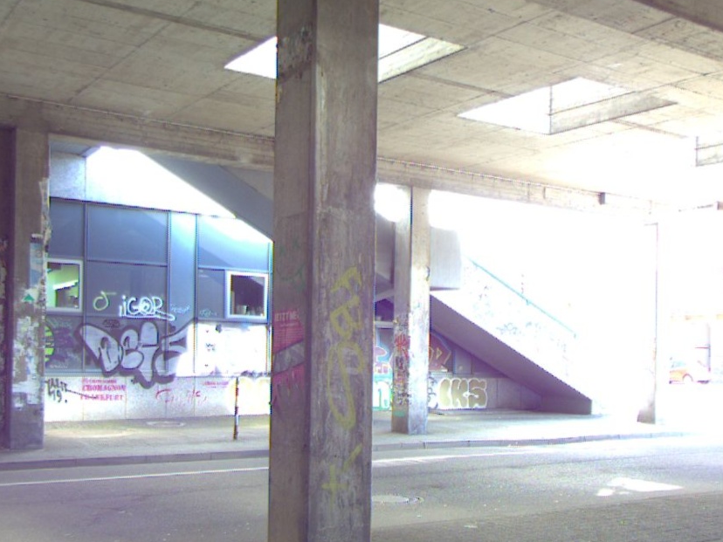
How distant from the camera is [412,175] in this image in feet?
53.4

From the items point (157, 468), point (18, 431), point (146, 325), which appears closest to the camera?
point (157, 468)

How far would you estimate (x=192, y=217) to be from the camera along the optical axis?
57.7ft

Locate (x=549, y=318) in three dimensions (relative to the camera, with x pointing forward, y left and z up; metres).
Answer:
(23.36, -5.00, -1.24)

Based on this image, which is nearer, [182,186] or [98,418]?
[98,418]

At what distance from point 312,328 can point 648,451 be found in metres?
9.36

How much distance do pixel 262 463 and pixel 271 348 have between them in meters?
0.71

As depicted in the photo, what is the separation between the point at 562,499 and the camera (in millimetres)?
8193

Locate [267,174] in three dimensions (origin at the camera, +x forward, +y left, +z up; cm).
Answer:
(554, 61, 59)

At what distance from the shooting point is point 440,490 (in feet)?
29.4

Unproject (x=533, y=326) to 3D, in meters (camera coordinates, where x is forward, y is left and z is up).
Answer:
(20.37, -4.02, -1.29)

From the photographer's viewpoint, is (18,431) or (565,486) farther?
(18,431)

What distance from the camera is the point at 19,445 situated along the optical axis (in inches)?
455

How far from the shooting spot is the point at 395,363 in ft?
52.3

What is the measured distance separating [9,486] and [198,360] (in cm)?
877

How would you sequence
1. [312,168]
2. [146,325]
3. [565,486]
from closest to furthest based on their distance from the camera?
[312,168], [565,486], [146,325]

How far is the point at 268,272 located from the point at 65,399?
1167 centimetres

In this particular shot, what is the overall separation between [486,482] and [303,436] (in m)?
4.99

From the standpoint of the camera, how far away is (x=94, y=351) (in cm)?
1619

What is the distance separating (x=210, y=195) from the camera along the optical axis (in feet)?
52.9

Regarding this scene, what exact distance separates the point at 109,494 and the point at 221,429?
6068mm

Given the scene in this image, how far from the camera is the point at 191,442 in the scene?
41.9 ft

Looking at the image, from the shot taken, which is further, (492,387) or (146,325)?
(492,387)
